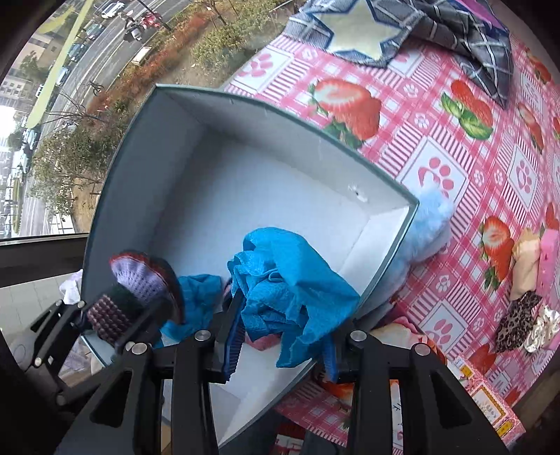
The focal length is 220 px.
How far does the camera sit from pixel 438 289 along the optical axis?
18.0 cm

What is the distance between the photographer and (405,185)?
18.3 cm

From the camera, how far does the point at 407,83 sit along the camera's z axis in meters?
0.169

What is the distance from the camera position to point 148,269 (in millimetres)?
126

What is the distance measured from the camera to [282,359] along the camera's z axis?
92 millimetres

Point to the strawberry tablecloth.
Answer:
[437,147]

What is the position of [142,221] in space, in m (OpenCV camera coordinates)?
(-0.151, -0.019, 0.199)

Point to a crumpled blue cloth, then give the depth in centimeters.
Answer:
[287,276], 8.1 centimeters

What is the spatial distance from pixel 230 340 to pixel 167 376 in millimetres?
30

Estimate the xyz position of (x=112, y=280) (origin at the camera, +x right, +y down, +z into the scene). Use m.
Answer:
(-0.192, 0.047, 0.184)

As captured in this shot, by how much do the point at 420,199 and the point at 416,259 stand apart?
0.050 meters

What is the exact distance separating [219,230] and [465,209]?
10.51 inches

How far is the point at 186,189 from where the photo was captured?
8.65 inches

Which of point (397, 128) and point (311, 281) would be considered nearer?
point (311, 281)

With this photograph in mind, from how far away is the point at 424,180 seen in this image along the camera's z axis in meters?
0.178

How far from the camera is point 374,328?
13.8 cm

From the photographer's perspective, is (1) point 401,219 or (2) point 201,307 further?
(2) point 201,307

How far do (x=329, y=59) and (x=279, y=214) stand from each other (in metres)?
0.196

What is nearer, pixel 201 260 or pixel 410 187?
pixel 410 187
